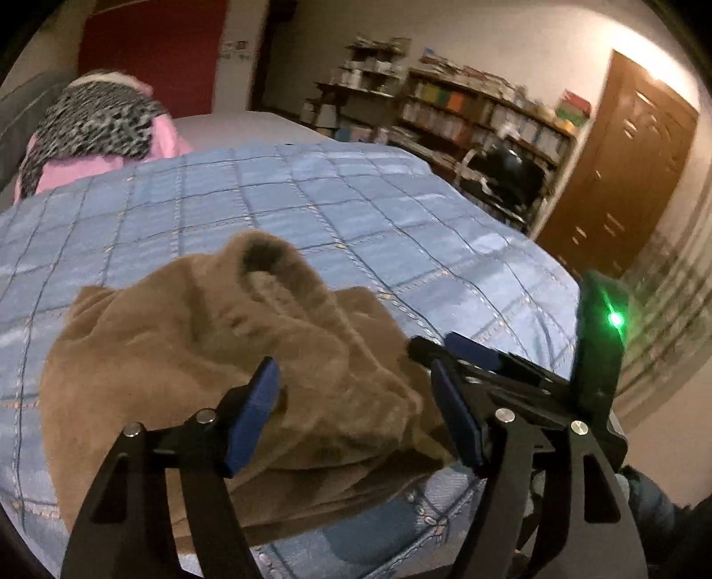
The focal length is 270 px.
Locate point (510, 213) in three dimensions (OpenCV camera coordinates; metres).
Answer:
(0.886, -0.445, 1.311)

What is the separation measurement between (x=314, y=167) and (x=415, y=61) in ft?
7.795

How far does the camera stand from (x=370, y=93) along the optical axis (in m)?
2.341

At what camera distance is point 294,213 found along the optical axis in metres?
0.486

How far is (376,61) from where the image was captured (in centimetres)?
224.5

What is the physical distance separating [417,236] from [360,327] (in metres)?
0.305

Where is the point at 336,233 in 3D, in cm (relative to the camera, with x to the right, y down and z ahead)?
(-2.8, -10.2, 46.3)

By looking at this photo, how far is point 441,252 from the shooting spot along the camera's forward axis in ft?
1.582

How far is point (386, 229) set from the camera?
0.508 metres

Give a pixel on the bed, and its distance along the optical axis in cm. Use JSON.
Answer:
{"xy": [356, 214], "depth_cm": 52.9}

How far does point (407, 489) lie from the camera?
7.41 inches

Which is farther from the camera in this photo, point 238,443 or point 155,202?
point 155,202

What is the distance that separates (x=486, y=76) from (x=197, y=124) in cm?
232.1

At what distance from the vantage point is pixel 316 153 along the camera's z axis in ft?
2.280

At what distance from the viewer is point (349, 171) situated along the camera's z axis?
0.684 meters

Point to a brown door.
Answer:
[623,187]

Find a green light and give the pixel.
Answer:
(616,318)

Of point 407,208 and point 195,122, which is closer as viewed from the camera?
point 407,208

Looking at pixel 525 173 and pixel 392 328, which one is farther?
pixel 525 173

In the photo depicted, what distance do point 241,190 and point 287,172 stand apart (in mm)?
142
